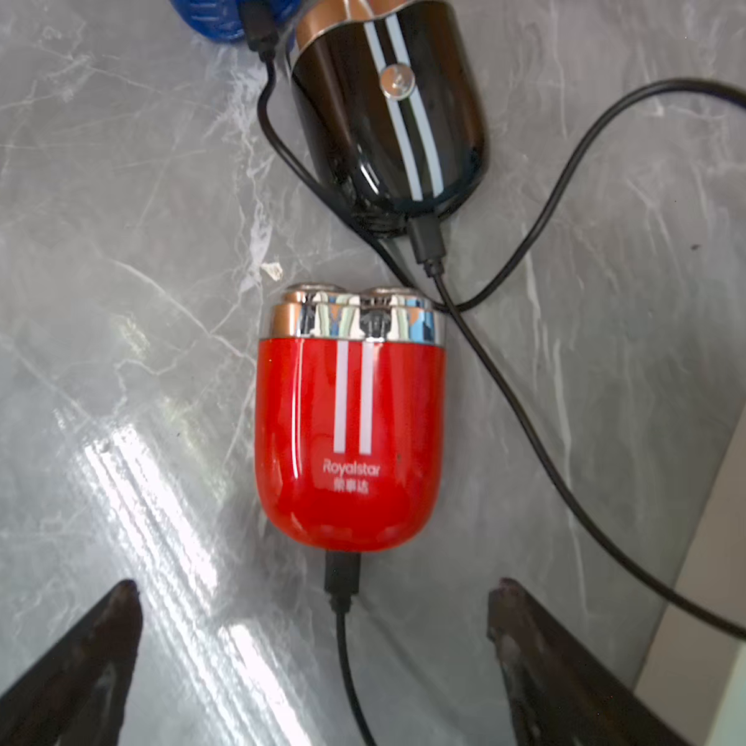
How far away from the viewer does the white strip at (401, 53) sit, in meters? Reply in plain English.
Answer: The white strip at (401, 53) sits 0.124 m from the camera.
quick check: the white strip at (401, 53) left or right of the tool tip
Reply in plain English.
Answer: In this image, the white strip at (401, 53) sits on the gripper's right.
Looking through the wrist camera, do I go up or down to face the white strip at (401, 53) head-on? Reply in plain English.
Answer: For the jaws to point directly at the white strip at (401, 53), the camera frame direction is up.
